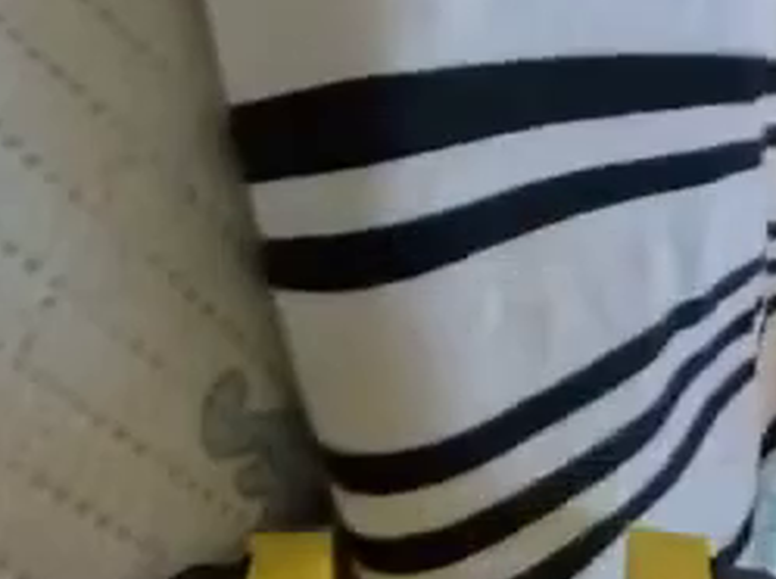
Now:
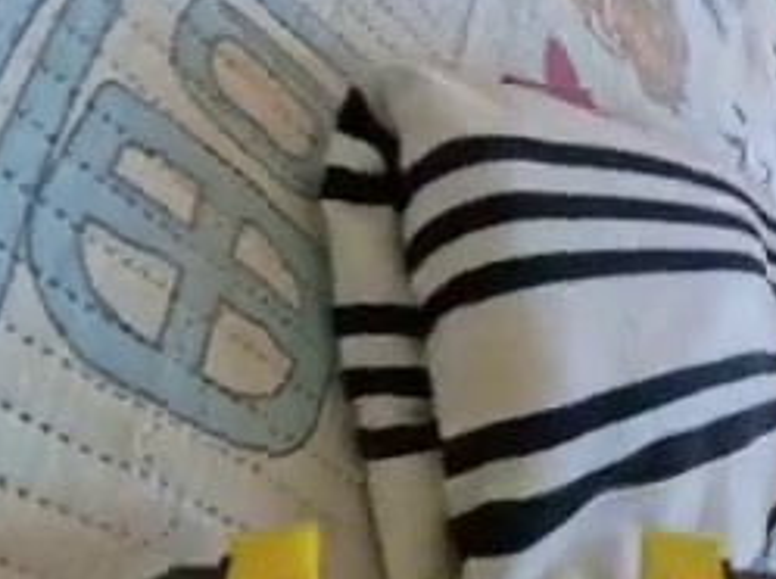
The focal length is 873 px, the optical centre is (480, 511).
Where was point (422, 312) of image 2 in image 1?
moved
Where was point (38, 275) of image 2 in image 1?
out of view
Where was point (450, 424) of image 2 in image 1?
moved
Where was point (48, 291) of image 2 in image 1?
out of view
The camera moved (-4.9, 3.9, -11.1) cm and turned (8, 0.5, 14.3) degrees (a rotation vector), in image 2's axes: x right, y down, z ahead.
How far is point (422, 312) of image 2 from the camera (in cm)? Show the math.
Match in image 1: it moved, so can't triangulate
Depth by eye ≈ 20.2 cm
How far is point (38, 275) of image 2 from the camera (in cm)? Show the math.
Match in image 1: out of view, so can't triangulate
Depth by eye ≈ 14.5 cm
